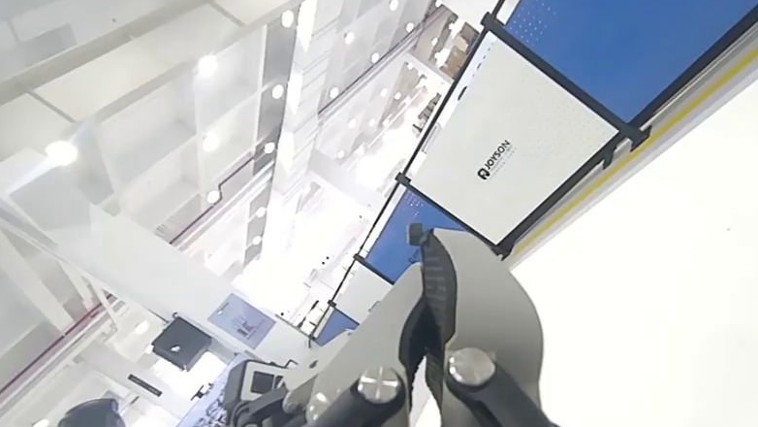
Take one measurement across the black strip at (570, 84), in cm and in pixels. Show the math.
True size ≈ 98.4 cm
Edge pixels: (484, 19), (635, 134)
Size in pixels = √((635 − 484)² + (134 − 19)²) = 190 px
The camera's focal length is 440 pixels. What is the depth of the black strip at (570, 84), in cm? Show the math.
Depth = focal length × true size ÷ size in pixels = 440 × 98.4 ÷ 190 = 227.9 cm
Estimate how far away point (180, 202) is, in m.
6.988
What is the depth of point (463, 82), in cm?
252.7
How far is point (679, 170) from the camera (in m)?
0.468
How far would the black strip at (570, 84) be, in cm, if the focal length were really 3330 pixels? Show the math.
Depth = focal length × true size ÷ size in pixels = 3330 × 98.4 ÷ 190 = 1724.6 cm
